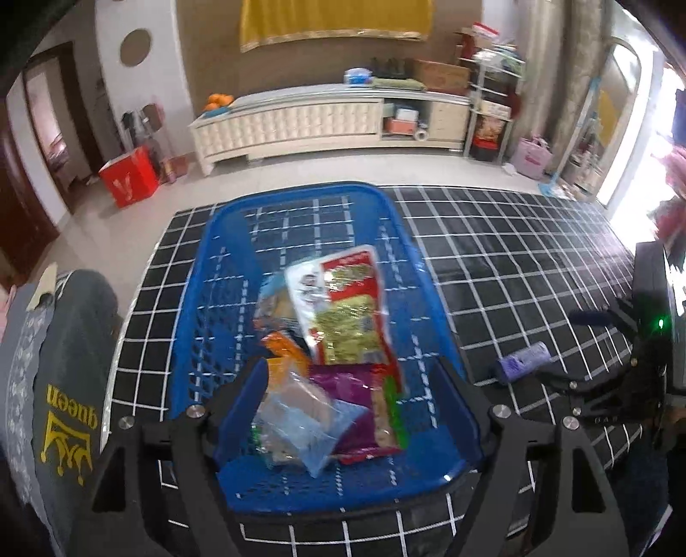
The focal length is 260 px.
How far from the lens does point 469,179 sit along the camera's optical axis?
133.2cm

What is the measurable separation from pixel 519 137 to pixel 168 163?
2.52 meters

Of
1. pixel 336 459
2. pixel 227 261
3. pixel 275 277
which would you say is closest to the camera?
pixel 336 459

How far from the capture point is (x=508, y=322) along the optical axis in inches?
11.58

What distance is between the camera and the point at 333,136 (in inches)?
54.28

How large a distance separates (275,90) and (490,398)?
1.87 m

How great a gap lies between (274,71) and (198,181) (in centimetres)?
88.4

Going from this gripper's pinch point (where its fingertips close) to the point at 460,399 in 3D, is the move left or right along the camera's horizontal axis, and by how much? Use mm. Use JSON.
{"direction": "right", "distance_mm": 40}

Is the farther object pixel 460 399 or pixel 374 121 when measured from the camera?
pixel 374 121

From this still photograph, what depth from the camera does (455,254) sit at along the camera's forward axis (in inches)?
14.41

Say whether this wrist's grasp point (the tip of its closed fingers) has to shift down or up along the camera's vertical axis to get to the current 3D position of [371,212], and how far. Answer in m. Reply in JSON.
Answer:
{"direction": "up", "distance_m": 0.109}

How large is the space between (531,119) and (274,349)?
205.7 cm

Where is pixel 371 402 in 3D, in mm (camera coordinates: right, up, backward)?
(20, -95, -202)

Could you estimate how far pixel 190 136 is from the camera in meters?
1.44

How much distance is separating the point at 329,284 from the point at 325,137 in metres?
1.44

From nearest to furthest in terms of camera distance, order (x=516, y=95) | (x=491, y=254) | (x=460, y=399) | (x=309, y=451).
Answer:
1. (x=460, y=399)
2. (x=309, y=451)
3. (x=491, y=254)
4. (x=516, y=95)

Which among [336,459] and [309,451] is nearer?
[309,451]

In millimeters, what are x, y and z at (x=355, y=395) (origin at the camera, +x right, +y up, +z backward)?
(7, -88, -201)

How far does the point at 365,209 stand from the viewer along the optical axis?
0.26 m

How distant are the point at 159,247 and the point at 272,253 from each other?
0.24 meters

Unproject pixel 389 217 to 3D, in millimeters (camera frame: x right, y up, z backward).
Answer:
(37, 61, -223)

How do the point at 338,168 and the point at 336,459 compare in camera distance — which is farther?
the point at 338,168

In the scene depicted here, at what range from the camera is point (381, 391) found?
0.692 feet

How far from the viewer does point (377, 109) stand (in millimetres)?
1266

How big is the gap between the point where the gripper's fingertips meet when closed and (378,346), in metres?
0.10

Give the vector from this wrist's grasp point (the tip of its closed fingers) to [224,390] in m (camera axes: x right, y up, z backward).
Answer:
(-0.044, -0.002, 0.049)

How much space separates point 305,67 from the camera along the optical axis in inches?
49.05
